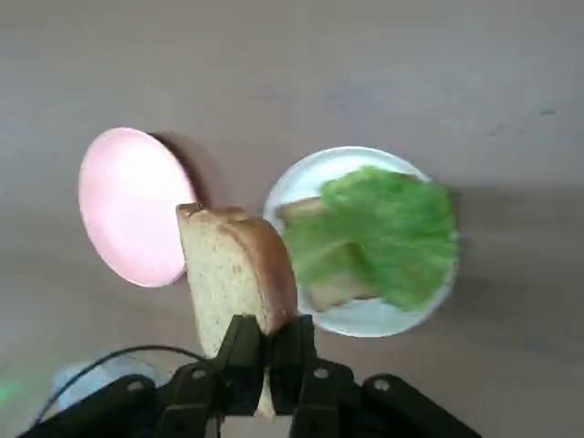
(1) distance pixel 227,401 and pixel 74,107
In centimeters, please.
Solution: about 51.7 cm
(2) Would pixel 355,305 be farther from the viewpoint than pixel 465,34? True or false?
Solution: true
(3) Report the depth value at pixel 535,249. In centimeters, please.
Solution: about 28.6 cm
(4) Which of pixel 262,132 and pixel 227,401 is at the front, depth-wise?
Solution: pixel 227,401
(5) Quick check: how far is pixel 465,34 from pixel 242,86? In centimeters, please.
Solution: about 21.1 cm
